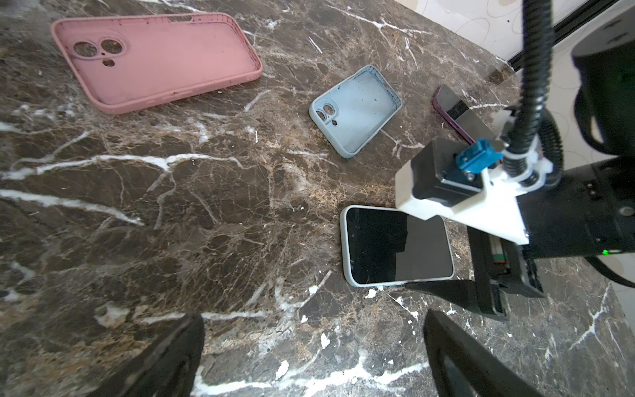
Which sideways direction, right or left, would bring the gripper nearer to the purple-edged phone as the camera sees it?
Right.
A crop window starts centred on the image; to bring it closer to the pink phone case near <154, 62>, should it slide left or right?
Left.
